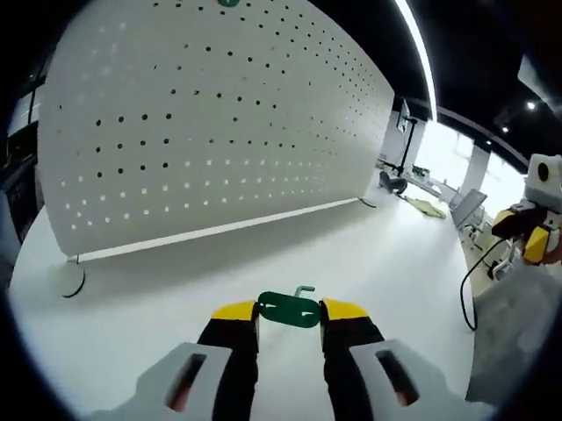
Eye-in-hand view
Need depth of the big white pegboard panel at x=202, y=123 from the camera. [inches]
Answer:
That's 7 in.
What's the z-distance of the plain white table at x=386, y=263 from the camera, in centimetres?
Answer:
The depth is 27 cm.
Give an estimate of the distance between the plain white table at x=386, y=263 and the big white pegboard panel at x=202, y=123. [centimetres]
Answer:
Roughly 33 cm in a straight line.
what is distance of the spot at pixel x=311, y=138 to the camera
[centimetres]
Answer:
Close to 28 cm.
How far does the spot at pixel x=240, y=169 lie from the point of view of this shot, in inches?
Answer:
Estimated at 9 in.
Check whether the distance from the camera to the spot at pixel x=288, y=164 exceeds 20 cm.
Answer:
yep
